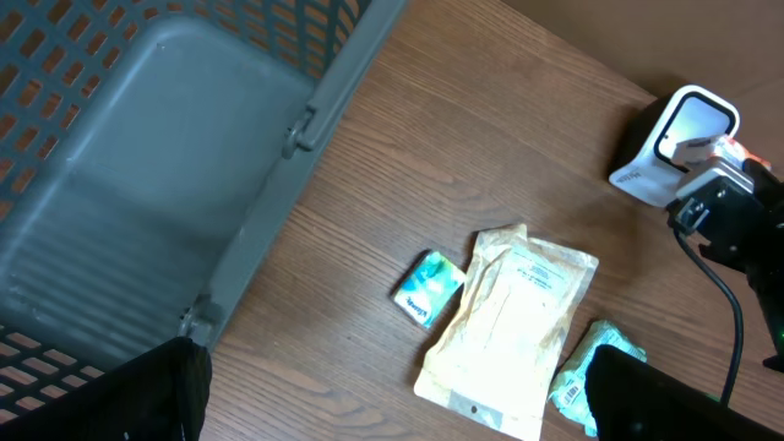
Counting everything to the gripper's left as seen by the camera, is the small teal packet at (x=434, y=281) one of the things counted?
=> No
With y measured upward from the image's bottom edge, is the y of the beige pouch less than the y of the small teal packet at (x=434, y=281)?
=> Yes
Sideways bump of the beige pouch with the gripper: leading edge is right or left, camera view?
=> Right
